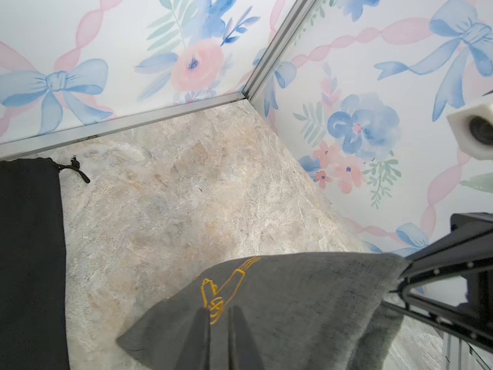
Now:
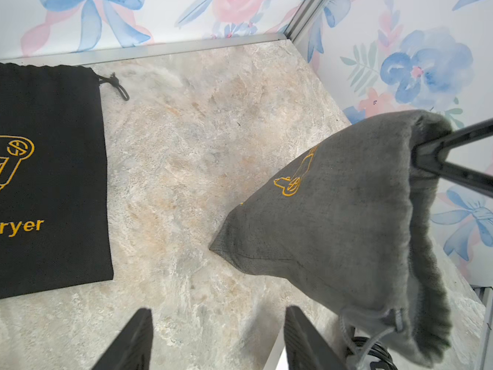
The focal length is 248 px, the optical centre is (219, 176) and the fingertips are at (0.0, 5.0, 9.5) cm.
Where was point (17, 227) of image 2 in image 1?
out of view
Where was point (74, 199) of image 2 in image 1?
[30, 299]
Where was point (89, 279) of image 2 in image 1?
out of view
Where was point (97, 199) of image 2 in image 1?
[54, 297]
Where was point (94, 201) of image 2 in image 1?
[50, 299]
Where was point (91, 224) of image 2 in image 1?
[46, 326]
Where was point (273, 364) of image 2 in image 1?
out of view
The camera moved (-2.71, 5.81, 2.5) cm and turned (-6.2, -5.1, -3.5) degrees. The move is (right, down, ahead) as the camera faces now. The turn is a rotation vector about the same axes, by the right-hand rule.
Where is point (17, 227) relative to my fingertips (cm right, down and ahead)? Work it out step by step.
In image 1: out of view, so can't triangulate
Depth ≈ 23.7 cm
Right of the camera ≈ -19.4 cm
Down from the camera ≈ 4.6 cm
Offset = (right, down, depth) - fingertips = (-19.4, 4.6, 23.7) - (0.0, 5.0, 9.5) = (-19.4, -0.4, 14.2) cm
Between the fingers? no
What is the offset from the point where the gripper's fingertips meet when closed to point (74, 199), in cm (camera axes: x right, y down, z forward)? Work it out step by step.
In image 1: (30, 299)
Lens distortion: small, but non-square pixels can throw off triangulation
Depth ≈ 26.6 cm
Right of the camera ≈ -15.6 cm
Down from the camera ≈ 2.3 cm
Offset = (right, down, depth) - fingertips = (-15.6, 2.3, 26.6) - (0.0, 5.0, 9.5) = (-15.6, -2.7, 17.1) cm
Between the fingers? no
